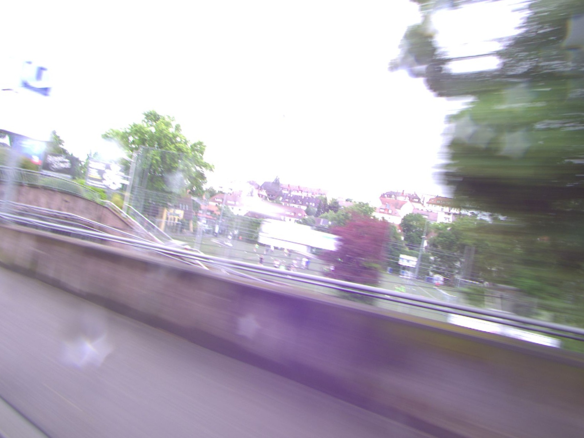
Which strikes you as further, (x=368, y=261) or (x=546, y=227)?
(x=368, y=261)

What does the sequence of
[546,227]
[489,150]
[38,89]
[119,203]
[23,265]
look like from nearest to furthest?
[489,150] < [546,227] < [23,265] < [38,89] < [119,203]

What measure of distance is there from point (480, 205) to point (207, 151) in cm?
6548

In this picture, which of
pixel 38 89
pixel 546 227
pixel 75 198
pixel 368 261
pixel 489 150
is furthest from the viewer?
pixel 75 198

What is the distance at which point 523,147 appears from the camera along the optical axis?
7.94 feet

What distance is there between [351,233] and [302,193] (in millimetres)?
4897

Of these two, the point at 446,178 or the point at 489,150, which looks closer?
the point at 489,150

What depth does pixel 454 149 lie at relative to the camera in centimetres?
286

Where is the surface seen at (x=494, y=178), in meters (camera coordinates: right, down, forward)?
(1.61, -0.31, 2.83)

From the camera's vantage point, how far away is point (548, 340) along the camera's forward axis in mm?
15933

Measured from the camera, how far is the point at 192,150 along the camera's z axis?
6511cm

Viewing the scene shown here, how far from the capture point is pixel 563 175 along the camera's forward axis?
366cm

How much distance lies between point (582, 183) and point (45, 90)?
9.18 meters

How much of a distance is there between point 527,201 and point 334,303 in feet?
63.7

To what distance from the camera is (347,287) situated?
2110cm

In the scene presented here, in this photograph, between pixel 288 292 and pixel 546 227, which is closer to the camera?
pixel 546 227

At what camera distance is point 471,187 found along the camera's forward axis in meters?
3.13

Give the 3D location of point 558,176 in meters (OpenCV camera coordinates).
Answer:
(2.82, -0.43, 3.74)

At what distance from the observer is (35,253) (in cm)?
615

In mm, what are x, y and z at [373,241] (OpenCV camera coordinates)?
(5004, 1344, 21905)

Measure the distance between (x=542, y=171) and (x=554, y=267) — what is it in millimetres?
1420

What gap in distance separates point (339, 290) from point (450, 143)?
1938 cm

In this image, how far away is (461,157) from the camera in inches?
114
